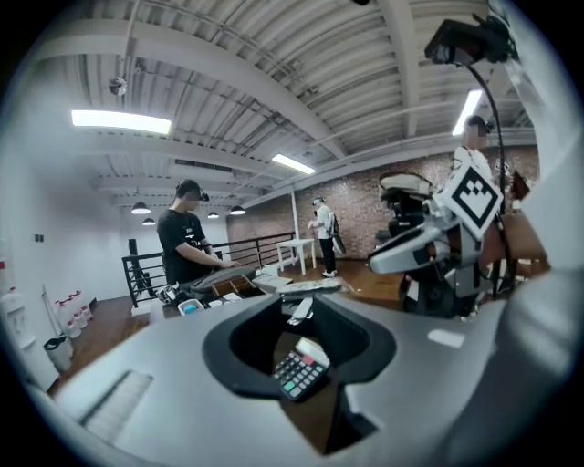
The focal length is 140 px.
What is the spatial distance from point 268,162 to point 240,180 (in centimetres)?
96.8

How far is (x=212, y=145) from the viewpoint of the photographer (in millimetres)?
2301

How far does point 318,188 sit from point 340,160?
1200mm

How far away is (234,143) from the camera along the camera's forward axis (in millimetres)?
2394

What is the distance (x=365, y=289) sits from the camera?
2090 mm

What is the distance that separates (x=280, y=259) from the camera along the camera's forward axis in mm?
3443

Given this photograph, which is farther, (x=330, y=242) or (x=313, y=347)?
(x=330, y=242)

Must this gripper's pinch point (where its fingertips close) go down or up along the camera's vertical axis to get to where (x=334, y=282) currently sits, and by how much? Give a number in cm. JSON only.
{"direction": "down", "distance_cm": 16.9}

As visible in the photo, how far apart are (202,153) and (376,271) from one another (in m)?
3.182

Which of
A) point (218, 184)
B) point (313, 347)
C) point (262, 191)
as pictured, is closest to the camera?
point (313, 347)

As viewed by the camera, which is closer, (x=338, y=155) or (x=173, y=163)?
(x=173, y=163)

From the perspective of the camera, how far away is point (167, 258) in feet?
2.613

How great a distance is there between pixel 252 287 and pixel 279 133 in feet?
8.948

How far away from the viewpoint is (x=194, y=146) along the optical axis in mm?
2087

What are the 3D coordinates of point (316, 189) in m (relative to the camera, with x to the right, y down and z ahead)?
(0.715, -1.216, 4.075)

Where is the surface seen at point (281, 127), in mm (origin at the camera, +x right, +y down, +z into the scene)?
(-202, -1842, 2154)

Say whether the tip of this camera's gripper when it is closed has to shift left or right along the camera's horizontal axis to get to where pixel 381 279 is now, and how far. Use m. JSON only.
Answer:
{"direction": "right", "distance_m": 1.682}

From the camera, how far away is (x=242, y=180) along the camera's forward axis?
379.2 centimetres

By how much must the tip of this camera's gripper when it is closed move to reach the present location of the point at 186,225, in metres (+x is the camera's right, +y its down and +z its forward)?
(-0.809, -0.078, 0.782)

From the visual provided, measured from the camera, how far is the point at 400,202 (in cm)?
65.8

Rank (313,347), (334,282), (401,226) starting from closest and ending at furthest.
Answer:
(313,347)
(334,282)
(401,226)

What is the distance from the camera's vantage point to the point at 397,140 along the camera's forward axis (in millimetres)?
2496

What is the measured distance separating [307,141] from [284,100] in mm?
1437

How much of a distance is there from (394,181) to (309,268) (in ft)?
10.392

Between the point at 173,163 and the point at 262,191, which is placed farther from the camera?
the point at 262,191

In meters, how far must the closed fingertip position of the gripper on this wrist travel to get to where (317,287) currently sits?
0.451

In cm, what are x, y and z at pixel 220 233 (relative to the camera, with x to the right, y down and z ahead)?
(-314.3, 17.4, 559.0)
